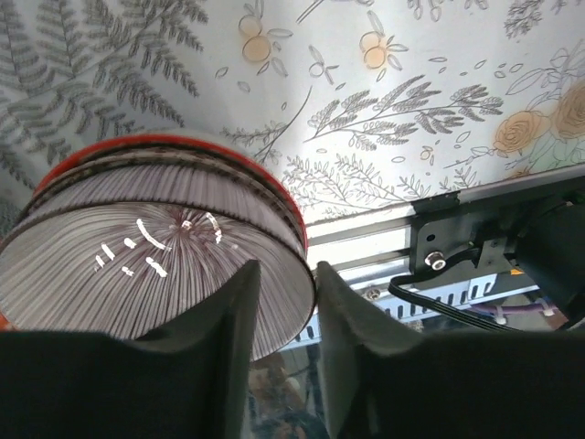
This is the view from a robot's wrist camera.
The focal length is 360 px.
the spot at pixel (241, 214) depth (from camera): 11 centimeters.
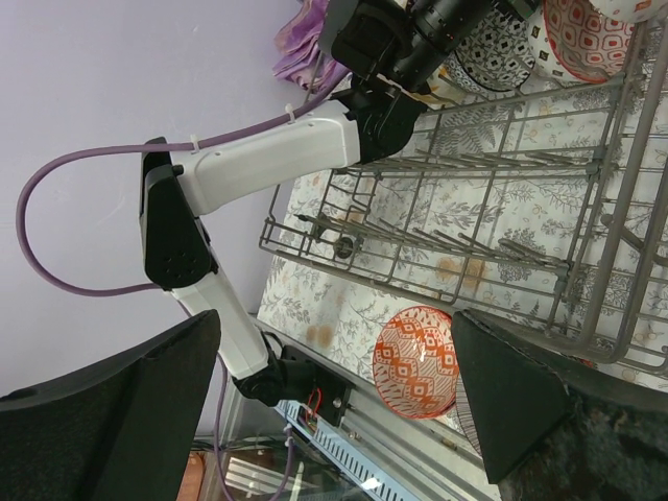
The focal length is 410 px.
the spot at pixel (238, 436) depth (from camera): 92 centimeters.
